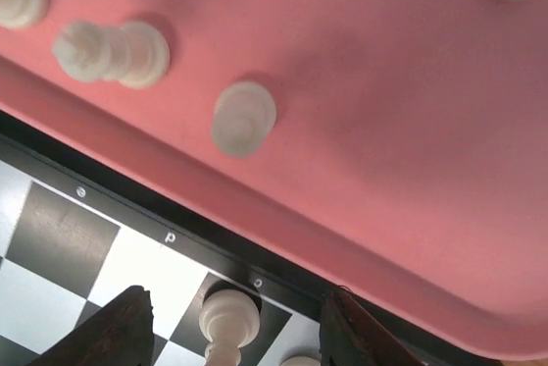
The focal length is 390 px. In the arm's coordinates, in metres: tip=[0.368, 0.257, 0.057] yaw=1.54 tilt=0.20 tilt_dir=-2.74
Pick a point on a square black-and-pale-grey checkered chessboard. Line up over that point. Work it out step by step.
Square black-and-pale-grey checkered chessboard: pixel (21, 260)
Going straight down, the gripper lands at: (248, 256)
Gap right in the picture ≈ -0.078 m
Gap up in the picture ≈ -0.005 m
Picture right, in the arm's axes = (cos(yaw), sin(yaw)) = (cos(1.54), sin(1.54)) = (0.031, 1.000)
Picture up, in the arm's axes = (-sin(yaw), cos(yaw)) = (-1.000, 0.031)
Move = gap right × picture right + gap up × picture up = -0.078 × (0.031, 1.000) + (-0.005) × (-1.000, 0.031) = (0.003, -0.078) m
New position = tip + move = (0.368, 0.257) + (0.003, -0.078) = (0.371, 0.179) m
Distance to move = √(0.003² + (-0.078)²) = 0.078 m
Lined up already (within 0.02 m)? 0.078 ≥ 0.02, so no
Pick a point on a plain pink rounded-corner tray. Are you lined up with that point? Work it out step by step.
Plain pink rounded-corner tray: pixel (397, 179)
Going straight down, the gripper lands at: (248, 256)
Gap right in the picture ≈ 0.047 m
Gap up in the picture ≈ 0.023 m
Picture right, in the arm's axes = (cos(yaw), sin(yaw)) = (cos(1.54), sin(1.54)) = (0.031, 1.000)
Picture up, in the arm's axes = (-sin(yaw), cos(yaw)) = (-1.000, 0.031)
Move = gap right × picture right + gap up × picture up = 0.047 × (0.031, 1.000) + 0.023 × (-1.000, 0.031) = (-0.022, 0.048) m
New position = tip + move = (0.368, 0.257) + (-0.022, 0.048) = (0.346, 0.305) m
Distance to move = √((-0.022)² + 0.048²) = 0.053 m
Lined up (within 0.02 m)? 0.053 ≥ 0.02, so no
